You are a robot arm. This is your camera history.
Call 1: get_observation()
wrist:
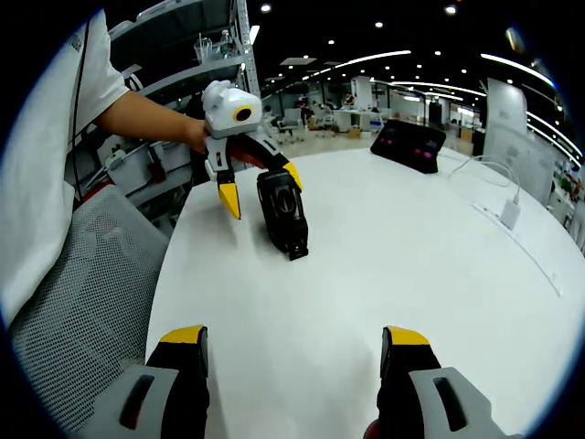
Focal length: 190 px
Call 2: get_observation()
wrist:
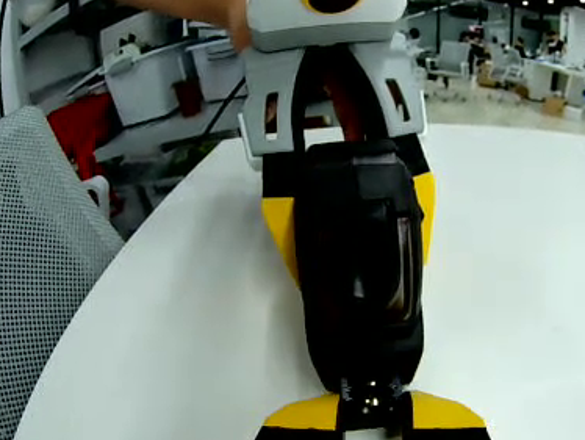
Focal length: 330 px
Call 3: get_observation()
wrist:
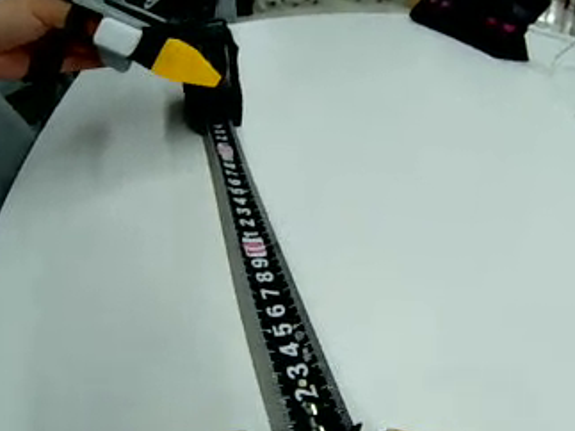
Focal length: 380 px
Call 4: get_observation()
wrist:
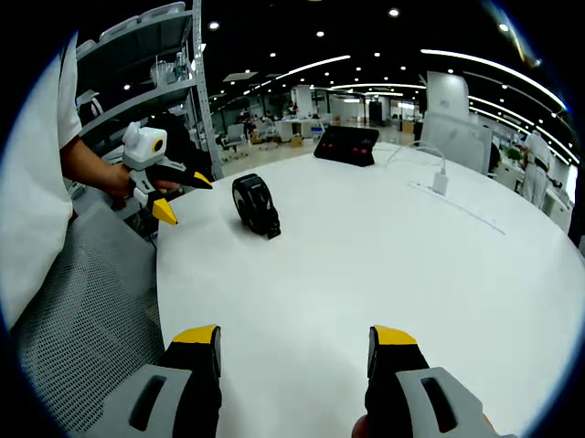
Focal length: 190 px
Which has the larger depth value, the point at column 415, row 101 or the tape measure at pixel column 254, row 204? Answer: the point at column 415, row 101
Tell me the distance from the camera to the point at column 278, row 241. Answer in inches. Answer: 11.3 in from the camera.
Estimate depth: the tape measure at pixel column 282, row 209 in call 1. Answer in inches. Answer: I'd say 8.5 in.
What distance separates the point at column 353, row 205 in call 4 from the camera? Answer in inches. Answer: 13.8 in.
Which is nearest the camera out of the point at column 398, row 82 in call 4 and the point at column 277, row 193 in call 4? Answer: I'd say the point at column 277, row 193 in call 4.
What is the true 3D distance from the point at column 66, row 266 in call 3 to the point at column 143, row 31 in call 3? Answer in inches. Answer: Best guess: 6.3 in.
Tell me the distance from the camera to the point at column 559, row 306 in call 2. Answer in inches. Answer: 5.7 in from the camera.
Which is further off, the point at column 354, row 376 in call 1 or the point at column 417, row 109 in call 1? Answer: My answer is the point at column 417, row 109 in call 1.
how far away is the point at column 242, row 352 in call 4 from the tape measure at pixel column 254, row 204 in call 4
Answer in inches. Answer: I get 8.1 in.
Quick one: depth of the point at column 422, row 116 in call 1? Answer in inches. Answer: Somewhere near 145.5 in.
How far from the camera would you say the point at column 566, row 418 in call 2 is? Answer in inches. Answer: I'd say 3.5 in.
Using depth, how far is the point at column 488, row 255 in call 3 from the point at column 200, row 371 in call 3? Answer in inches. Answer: Close to 6.0 in.
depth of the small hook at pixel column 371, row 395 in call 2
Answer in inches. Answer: The camera is 4.4 in from the small hook at pixel column 371, row 395 in call 2.
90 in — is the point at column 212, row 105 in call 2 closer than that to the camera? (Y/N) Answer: Y
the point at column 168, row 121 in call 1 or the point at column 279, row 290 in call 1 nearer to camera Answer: The point at column 279, row 290 in call 1, by the look of it.
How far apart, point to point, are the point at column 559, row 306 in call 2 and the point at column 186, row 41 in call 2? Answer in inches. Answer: approx 52.6 in
